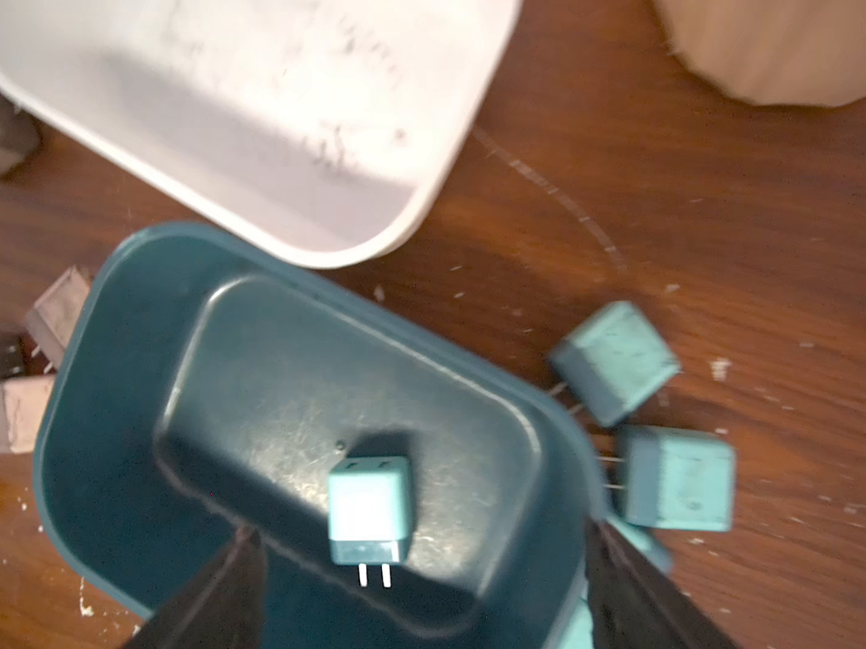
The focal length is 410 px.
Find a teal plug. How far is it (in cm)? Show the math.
Pixel: (371, 495)
Edges: (328, 521), (413, 521)
Size in the image = 413 − 328 = 85 px
True size ≈ 4.3 cm
Depth = focal length × true size / size in the image = 410 × 4.3 / 85 = 20.7 cm
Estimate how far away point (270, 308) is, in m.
0.241
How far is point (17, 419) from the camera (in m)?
0.243
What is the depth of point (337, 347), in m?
0.233
